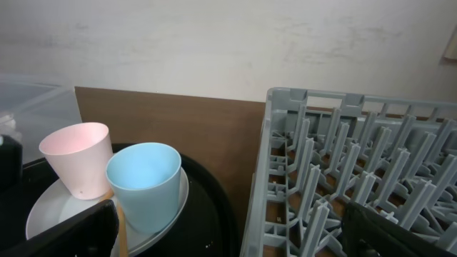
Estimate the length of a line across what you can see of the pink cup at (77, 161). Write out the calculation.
Actual size: about 10.0 cm
Edge pixels: (71, 125), (84, 199)
Apparent size = sqrt((84 - 71)^2 + (199 - 125)^2) = 75 px
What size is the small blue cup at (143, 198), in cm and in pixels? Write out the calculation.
Actual size: about 9.8 cm
Edge pixels: (143, 143), (143, 233)
Apparent size = 233 - 143 = 90 px
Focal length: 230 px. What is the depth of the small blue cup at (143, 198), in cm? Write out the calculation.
Depth = focal length * actual size / apparent size = 230 * 9.8 / 90 = 25.0 cm
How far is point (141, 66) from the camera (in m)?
0.642
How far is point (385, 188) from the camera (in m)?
0.299
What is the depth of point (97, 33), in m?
0.618
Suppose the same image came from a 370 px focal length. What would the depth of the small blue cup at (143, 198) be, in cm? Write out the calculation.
Depth = focal length * actual size / apparent size = 370 * 9.8 / 90 = 40.3 cm
